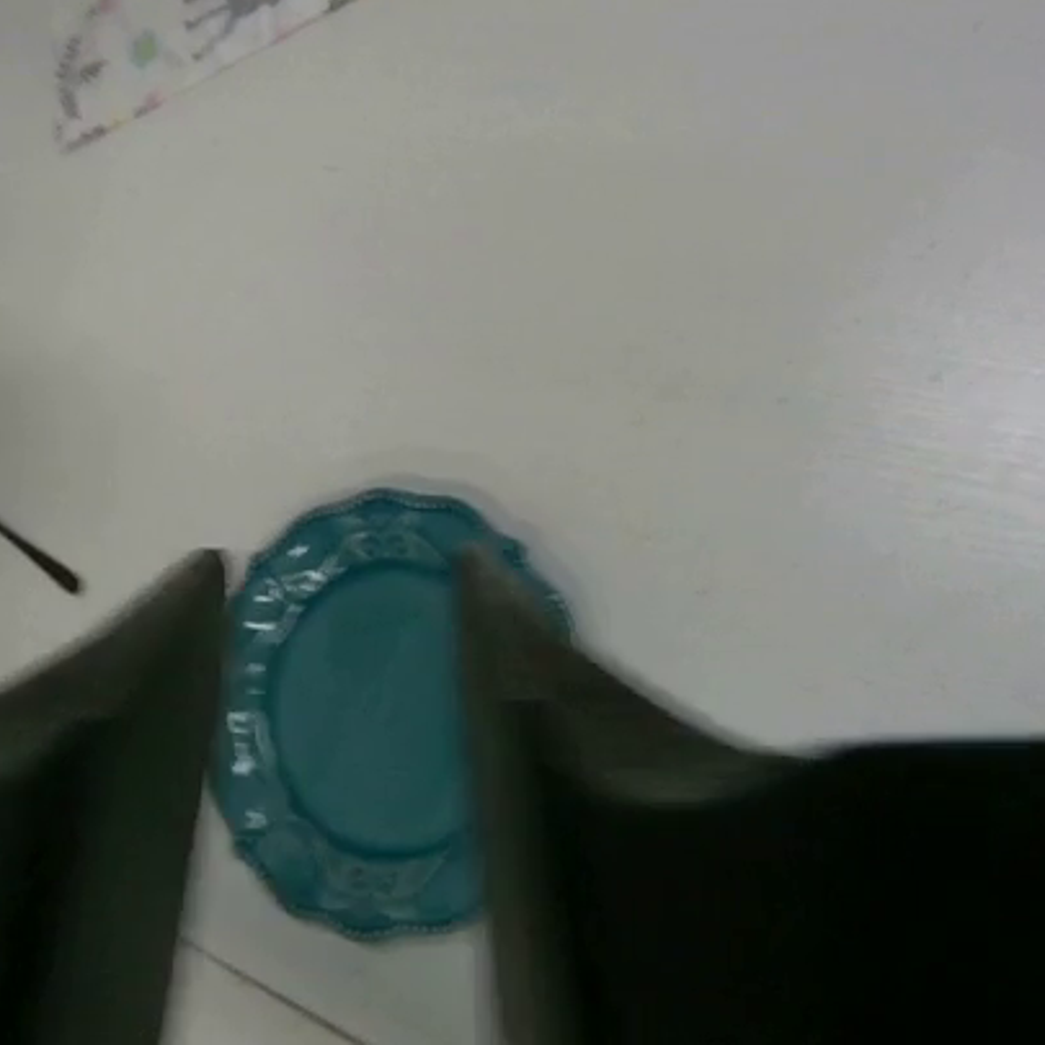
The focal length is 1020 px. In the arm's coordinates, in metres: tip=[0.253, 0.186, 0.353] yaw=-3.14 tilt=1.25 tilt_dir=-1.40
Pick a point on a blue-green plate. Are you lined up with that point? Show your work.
Blue-green plate: at (370, 739)
Spot straight below the gripper: (733, 706)
Offset right in the image ≈ -0.169 m
Offset up in the image ≈ -0.008 m
Image right, in the arm's axes = (cos(yaw), sin(yaw)) = (cos(-3.14), sin(-3.14)) = (-1.000, -0.002)
Image up, in the arm's axes = (-sin(yaw), cos(yaw)) = (0.002, -1.000)
Move = offset right × image right + offset up × image up = -0.169 × (-1.000, -0.002) + (-0.008) × (0.002, -1.000) = (0.169, 0.008) m
Goal = tip + move = (0.253, 0.186) + (0.169, 0.008) = (0.422, 0.194) m
Length of the move = √(0.169² + 0.008²) = 0.169 m
Lined up (within 0.02 m)? 0.169 ≥ 0.02, so no
